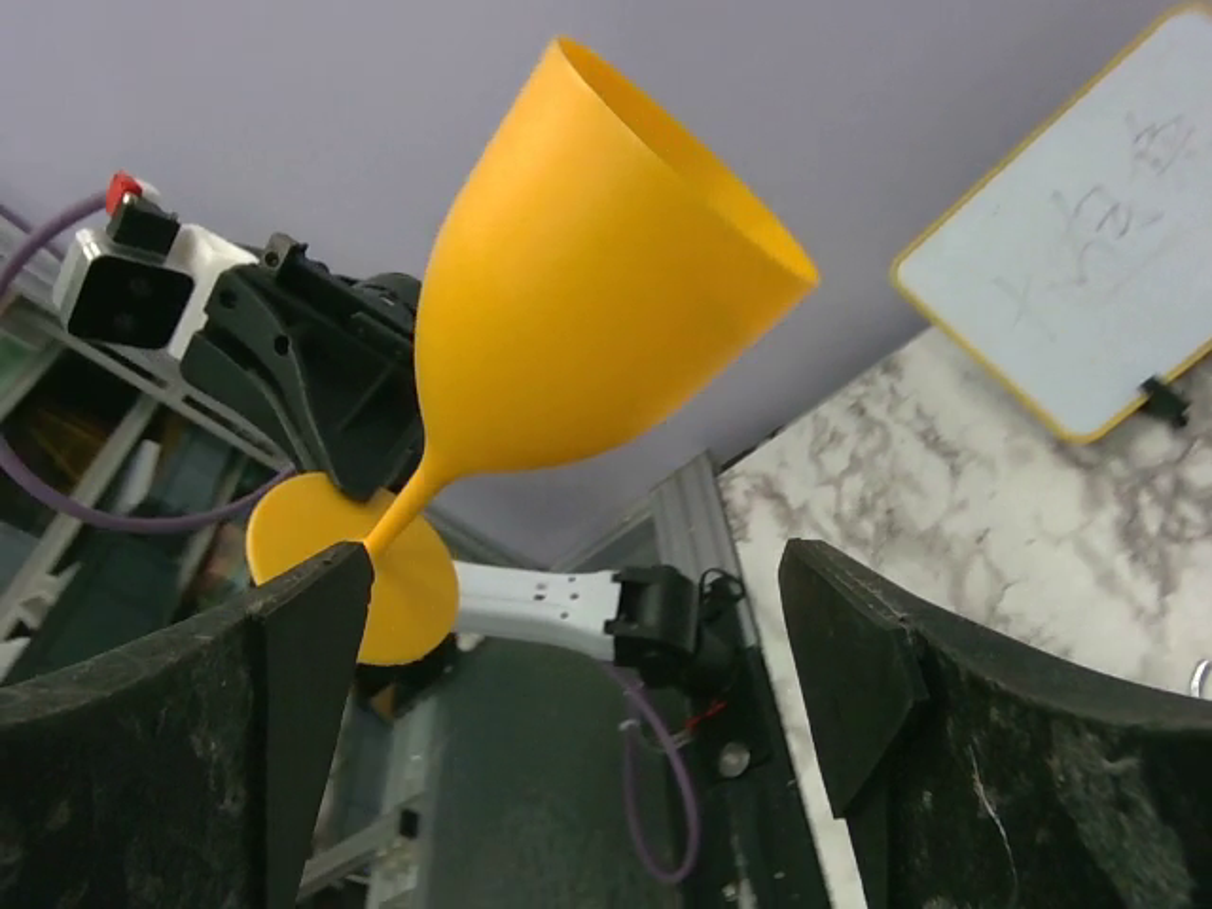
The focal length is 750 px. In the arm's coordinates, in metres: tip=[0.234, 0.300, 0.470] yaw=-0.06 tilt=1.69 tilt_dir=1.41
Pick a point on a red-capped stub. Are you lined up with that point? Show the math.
Red-capped stub: at (124, 184)
Where the gripper would land if lowered straight down: below the picture
Error right in the picture ≈ -0.153 m
Error up in the picture ≈ 0.209 m
Picture right, in the arm's axes = (cos(yaw), sin(yaw)) = (cos(-0.06), sin(-0.06)) = (0.998, -0.060)
Picture up, in the arm's axes = (-sin(yaw), cos(yaw)) = (0.060, 0.998)
Move = error right × picture right + error up × picture up = -0.153 × (0.998, -0.060) + 0.209 × (0.060, 0.998) = (-0.140, 0.218) m
Target = tip + move = (0.234, 0.300) + (-0.140, 0.218) = (0.094, 0.518) m
Distance to move = √((-0.140)² + 0.218²) = 0.259 m
Lined up (within 0.02 m)? 0.259 ≥ 0.02, so no
